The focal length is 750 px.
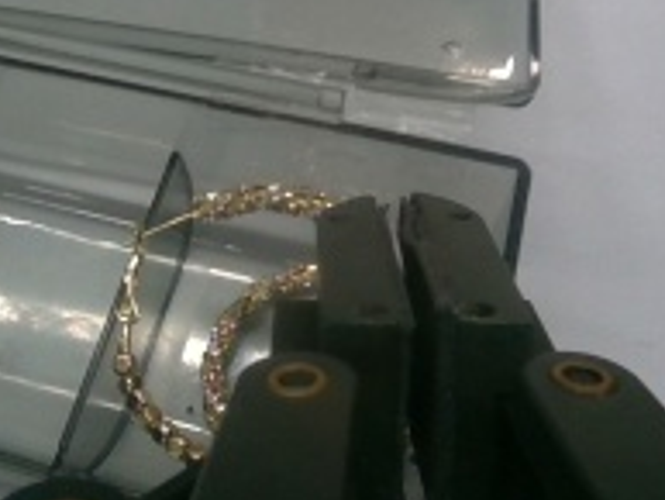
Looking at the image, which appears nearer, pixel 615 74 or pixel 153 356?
pixel 153 356

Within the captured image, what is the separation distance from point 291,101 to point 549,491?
0.082 metres

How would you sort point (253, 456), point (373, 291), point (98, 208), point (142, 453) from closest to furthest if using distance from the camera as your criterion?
1. point (253, 456)
2. point (373, 291)
3. point (142, 453)
4. point (98, 208)

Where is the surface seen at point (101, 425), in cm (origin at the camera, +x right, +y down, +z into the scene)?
(-4.5, 3.4, 14.6)

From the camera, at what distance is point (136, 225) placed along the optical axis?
0.163m

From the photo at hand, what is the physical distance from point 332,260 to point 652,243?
102 millimetres

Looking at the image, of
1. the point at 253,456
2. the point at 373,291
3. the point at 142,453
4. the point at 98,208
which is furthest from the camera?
the point at 98,208

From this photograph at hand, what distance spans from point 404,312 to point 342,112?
5.7 cm

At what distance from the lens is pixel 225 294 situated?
15.6 cm

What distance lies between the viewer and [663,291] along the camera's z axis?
160 mm

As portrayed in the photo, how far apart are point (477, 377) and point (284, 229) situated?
0.090 metres

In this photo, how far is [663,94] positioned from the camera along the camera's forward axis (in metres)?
0.179

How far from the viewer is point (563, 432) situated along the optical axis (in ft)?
0.211

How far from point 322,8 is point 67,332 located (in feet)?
0.320

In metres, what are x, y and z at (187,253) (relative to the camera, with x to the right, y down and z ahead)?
(-0.031, 0.001, 0.159)

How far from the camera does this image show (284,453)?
0.205 feet

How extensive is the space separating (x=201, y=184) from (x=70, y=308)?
0.039 meters

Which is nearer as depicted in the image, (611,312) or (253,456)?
(253,456)

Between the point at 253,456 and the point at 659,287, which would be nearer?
the point at 253,456

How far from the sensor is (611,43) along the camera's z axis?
0.185 m

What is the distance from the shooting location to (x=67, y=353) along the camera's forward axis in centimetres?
15.2

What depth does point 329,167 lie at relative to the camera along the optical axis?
0.165 m

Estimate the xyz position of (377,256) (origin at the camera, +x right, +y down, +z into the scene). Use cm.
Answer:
(0.5, 0.1, 9.1)
